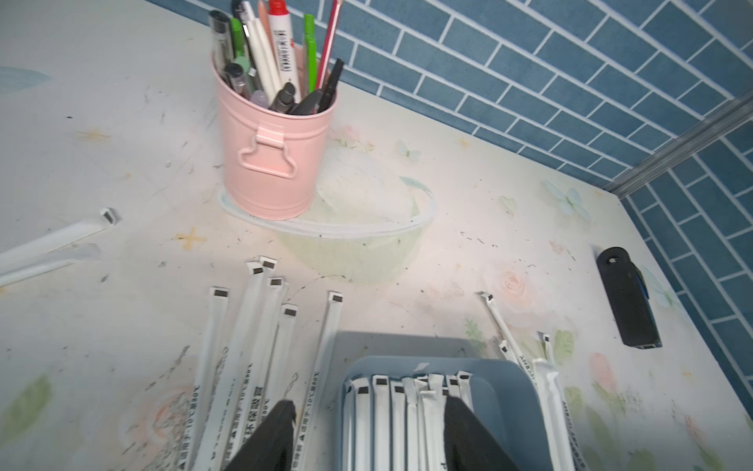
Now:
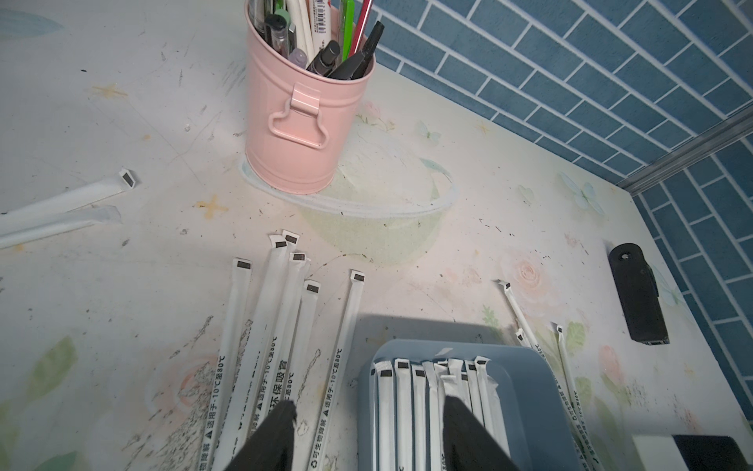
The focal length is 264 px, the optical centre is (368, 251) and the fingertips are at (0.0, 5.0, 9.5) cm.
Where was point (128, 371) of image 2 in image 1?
[103, 406]
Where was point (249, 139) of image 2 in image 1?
[226, 171]
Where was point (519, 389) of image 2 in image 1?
[503, 402]
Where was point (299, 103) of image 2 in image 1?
[264, 139]
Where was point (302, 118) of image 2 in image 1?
[269, 152]
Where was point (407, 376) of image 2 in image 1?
[386, 392]
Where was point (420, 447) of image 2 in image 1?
[398, 465]
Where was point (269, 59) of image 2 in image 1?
[233, 101]
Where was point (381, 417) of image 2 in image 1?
[357, 435]
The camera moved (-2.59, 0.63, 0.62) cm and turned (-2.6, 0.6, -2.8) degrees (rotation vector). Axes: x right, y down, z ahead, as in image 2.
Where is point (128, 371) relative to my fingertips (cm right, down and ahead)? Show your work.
In image 1: (103, 406)
Lens distortion: small
Without the rotation = (103, 406) rotated by (2.6, -0.6, 2.8) degrees = (97, 379)
Disparity in x = 97 - 128 = -31 px
Pixels from centre = 97 - 368 = -271 px
Depth = (focal length · move right - pixels from centre · move ahead) / disparity = (264 · (-2.59) - (-271) · 0.62) / (-31) = (-683.76 - (-168.02)) / (-31) = -515.74 / (-31) = 16.6 cm
Right of the camera ≈ -15.1 cm
Down from the camera ≈ 7.0 cm
Offset = (right, down, depth) - fingertips = (-15.1, 7.0, 16.6) - (0.0, 5.0, 9.5) = (-15.1, 2.0, 7.1) cm
Is that point where the fingertips would close? no
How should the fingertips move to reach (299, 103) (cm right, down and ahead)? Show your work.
In image 1: (264, 139)
Lens distortion: small
Without the rotation = (264, 139) rotated by (2.6, -0.6, 2.8) degrees = (265, 119)
Disparity in x = 265 - 299 = -34 px
Pixels from centre = 265 - 368 = -103 px
Depth = (focal length · move right - pixels from centre · move ahead) / disparity = (264 · (-2.59) - (-103) · 0.62) / (-34) = (-683.76 - (-63.86)) / (-34) = -619.9 / (-34) = 18.2 cm
Right of the camera ≈ -4.7 cm
Down from the camera ≈ -9.6 cm
Offset = (right, down, depth) - fingertips = (-4.7, -9.6, 18.2) - (0.0, 5.0, 9.5) = (-4.7, -14.6, 8.7) cm
Is that point where the fingertips would close? no
